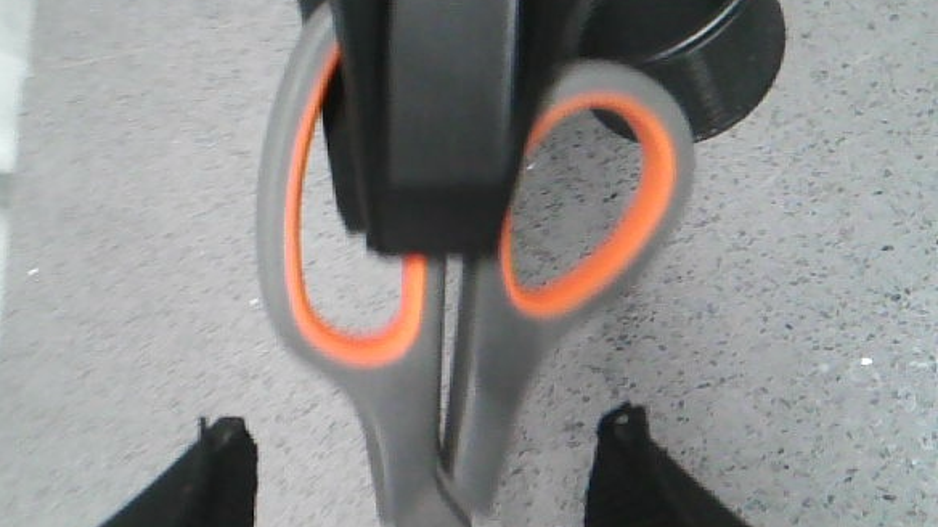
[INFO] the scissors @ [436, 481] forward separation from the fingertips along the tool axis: 0.005 meters.
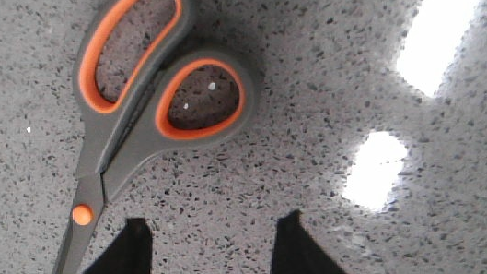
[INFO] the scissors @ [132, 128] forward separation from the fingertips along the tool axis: 0.092 meters.
